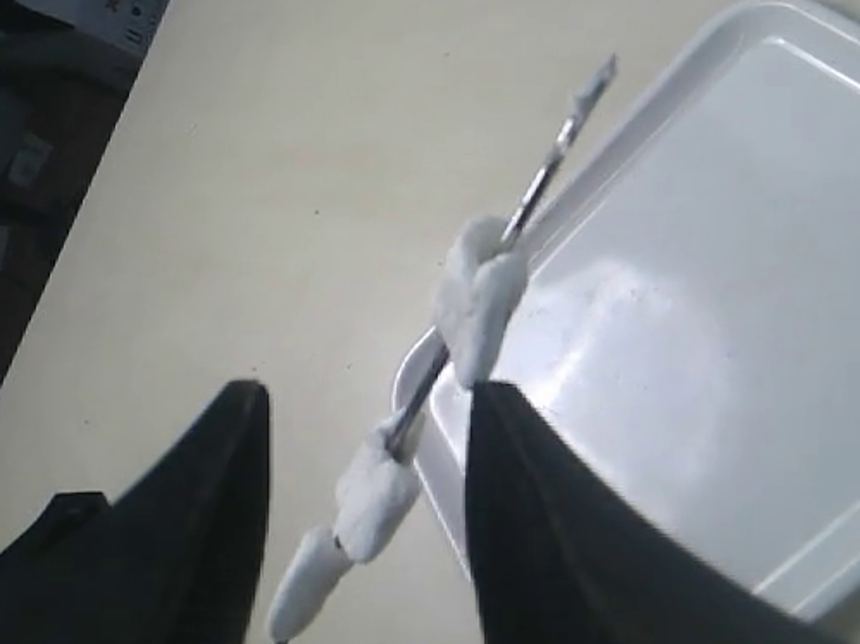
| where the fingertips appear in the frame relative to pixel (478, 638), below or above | above |
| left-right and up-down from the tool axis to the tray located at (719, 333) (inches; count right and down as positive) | [5.2, 3.2] |
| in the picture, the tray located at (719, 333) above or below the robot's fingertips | above |
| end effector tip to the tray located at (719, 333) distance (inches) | 9.3 |
